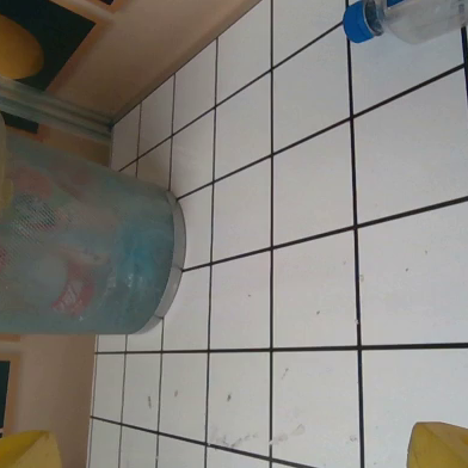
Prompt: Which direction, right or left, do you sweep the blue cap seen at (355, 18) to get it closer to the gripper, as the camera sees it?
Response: left

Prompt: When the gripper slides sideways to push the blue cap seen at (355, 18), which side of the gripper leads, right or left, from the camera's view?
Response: right

